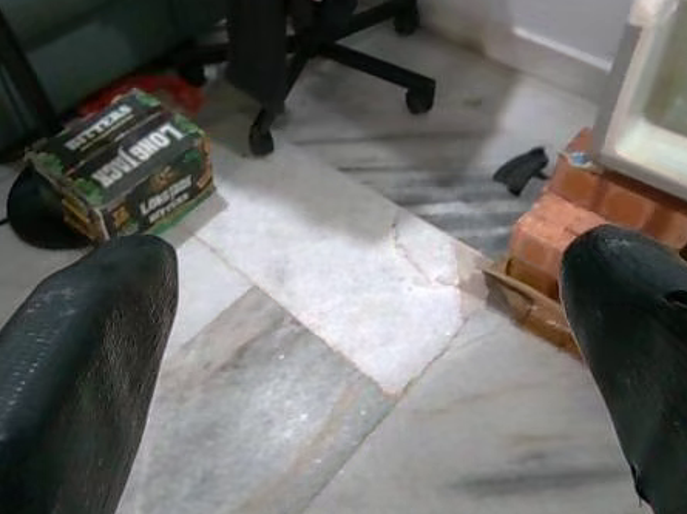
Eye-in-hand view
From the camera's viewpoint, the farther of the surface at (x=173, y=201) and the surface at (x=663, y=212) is the surface at (x=173, y=201).
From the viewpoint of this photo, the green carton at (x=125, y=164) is 976 millimetres away.
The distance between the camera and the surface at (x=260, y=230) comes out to 1064 millimetres.
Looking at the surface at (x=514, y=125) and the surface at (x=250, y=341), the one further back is the surface at (x=514, y=125).
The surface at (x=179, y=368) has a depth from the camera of 907 millimetres.
